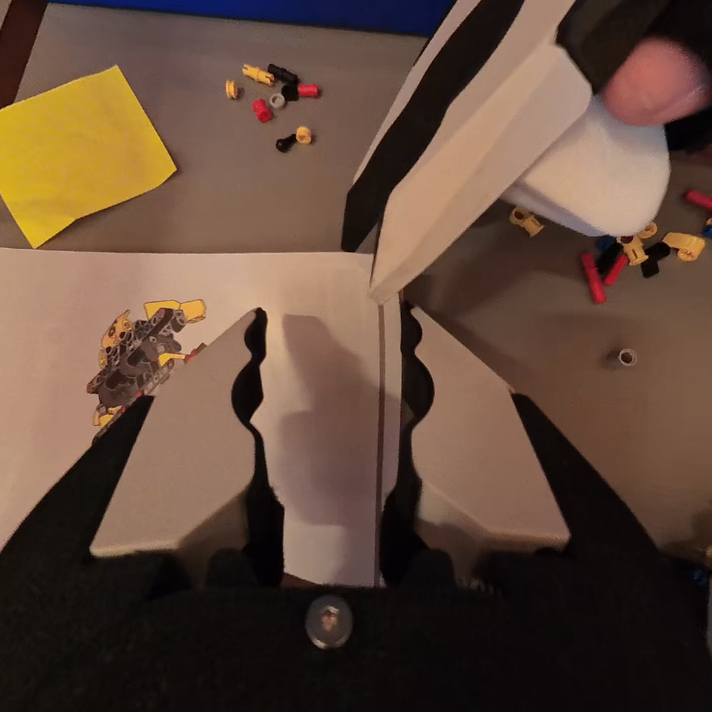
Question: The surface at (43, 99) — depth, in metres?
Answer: About 0.191 m

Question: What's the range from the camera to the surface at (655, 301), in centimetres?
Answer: About 18.4 cm

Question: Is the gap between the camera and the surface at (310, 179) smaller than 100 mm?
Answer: No

